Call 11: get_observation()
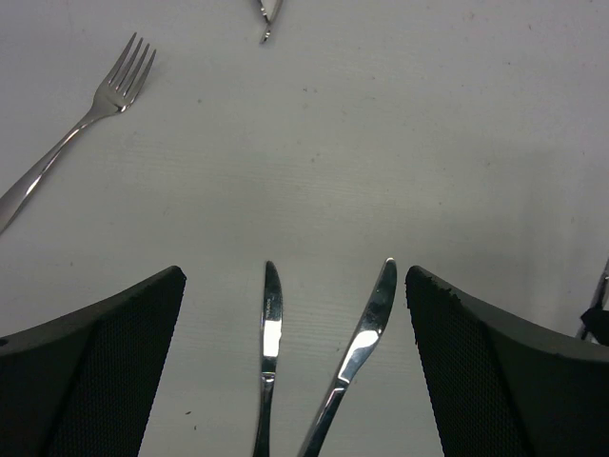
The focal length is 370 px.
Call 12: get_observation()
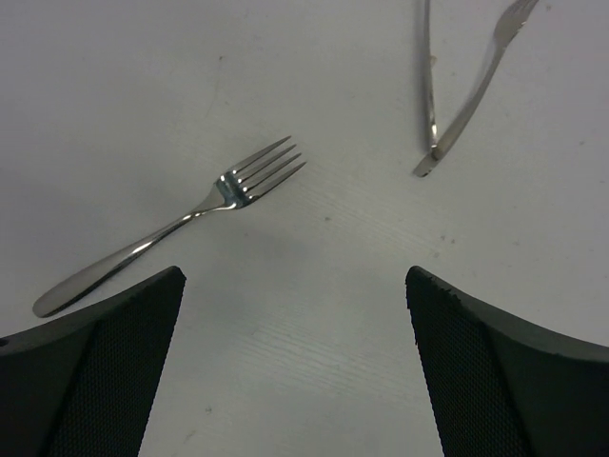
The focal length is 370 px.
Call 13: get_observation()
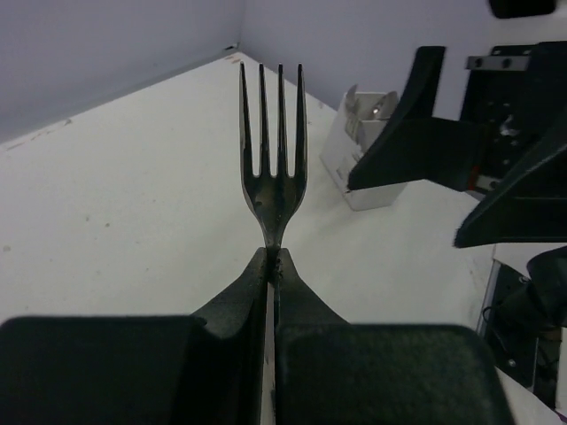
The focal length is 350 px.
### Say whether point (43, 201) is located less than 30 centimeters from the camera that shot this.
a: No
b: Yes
a

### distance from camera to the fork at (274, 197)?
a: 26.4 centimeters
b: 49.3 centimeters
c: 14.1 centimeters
c

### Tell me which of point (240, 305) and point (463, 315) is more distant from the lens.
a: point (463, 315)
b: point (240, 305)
a

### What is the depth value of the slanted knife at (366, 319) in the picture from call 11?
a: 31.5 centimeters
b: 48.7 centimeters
a

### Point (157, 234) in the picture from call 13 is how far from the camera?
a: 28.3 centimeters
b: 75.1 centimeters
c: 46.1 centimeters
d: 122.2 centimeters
c

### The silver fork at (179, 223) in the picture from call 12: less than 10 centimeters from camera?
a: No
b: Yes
a

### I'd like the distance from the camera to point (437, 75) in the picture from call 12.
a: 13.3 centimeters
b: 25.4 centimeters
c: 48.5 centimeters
b

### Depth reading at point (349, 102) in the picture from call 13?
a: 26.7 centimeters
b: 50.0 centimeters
b

